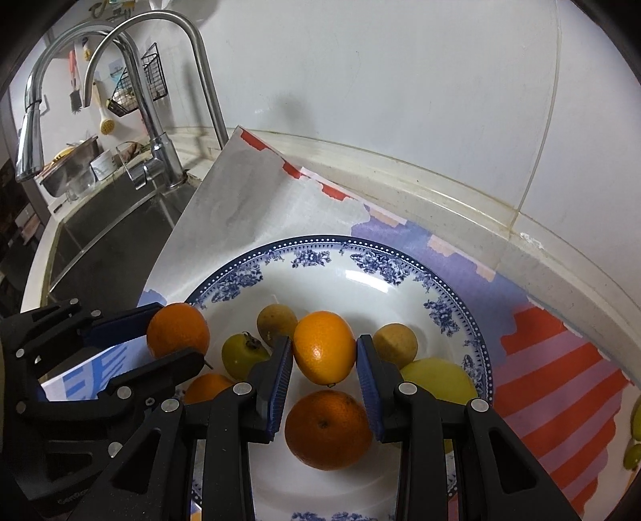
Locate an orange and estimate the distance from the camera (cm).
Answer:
[176,332], 11.4 cm

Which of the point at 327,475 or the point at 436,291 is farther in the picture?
the point at 436,291

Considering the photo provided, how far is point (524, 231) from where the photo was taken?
14.1 cm

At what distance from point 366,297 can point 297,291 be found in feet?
0.163

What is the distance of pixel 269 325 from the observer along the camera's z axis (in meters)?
0.142

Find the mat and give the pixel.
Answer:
[561, 380]

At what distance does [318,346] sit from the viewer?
0.109 meters

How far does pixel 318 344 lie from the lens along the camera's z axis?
10.9 centimetres

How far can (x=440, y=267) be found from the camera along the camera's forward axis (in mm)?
175

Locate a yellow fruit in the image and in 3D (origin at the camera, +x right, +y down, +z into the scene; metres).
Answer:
[440,380], at (0.051, 0.045, 0.092)

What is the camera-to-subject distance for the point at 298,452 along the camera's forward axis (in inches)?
3.61

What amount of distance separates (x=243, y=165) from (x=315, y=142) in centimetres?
8.8

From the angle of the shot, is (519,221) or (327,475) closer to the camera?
(327,475)

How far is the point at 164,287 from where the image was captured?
0.214m

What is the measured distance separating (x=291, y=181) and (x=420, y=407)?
21.5cm

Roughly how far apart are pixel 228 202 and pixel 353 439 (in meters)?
0.199

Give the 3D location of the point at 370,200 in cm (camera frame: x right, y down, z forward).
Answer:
(4.3, -7.0, 21.8)

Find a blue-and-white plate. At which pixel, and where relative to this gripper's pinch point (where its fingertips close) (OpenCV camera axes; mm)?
(452, 316), offset (84, -10, 18)

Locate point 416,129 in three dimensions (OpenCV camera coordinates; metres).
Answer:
(0.071, -0.112, 0.156)

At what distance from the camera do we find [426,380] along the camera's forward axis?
9.4cm

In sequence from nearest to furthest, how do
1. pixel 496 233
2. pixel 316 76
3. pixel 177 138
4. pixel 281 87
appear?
pixel 496 233 → pixel 316 76 → pixel 281 87 → pixel 177 138

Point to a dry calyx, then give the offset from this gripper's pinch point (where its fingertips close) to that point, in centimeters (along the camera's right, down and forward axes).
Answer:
(252, 340), offset (-4.2, 0.1, 0.6)
